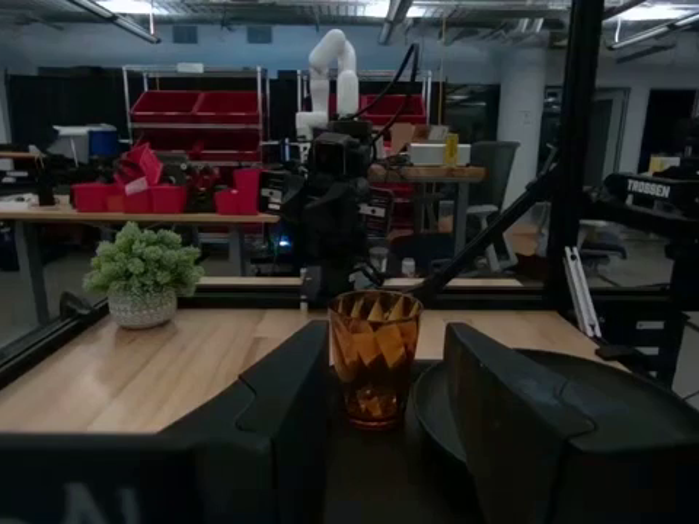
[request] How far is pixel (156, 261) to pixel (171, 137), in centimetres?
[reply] Approximately 343.7 cm.
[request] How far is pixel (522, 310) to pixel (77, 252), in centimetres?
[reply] Approximately 390.7 cm.
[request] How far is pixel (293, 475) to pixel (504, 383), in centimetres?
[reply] Approximately 3.6 cm.
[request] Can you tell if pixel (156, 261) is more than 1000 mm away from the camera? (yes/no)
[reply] no
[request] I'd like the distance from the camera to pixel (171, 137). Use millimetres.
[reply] Around 3726 mm.
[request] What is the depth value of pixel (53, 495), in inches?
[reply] Roughly 1.3 in.
